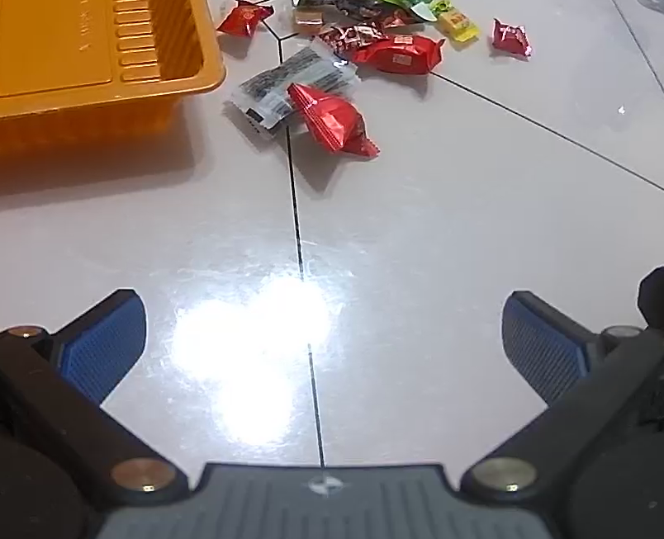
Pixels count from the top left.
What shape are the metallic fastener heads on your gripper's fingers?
They are round.
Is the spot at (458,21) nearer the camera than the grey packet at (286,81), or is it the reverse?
the grey packet
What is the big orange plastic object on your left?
A tray or basket
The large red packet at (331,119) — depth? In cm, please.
37.1 centimetres
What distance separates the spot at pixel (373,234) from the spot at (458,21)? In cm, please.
22.3 centimetres
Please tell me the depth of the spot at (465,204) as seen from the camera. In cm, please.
41.9 centimetres
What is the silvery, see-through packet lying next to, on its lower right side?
A shiny red wrapped packet
